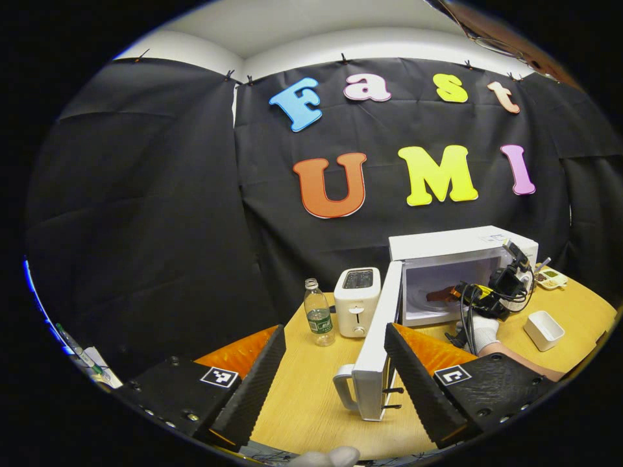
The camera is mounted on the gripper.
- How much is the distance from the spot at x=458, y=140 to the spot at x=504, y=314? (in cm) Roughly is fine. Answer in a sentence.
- It's about 90 cm.
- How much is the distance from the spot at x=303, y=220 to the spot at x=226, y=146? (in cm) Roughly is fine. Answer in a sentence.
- It's about 55 cm.
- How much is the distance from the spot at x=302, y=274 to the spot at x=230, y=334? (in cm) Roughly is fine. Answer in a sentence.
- It's about 49 cm.
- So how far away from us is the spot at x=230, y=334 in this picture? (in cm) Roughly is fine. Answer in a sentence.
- I'd say 81 cm.
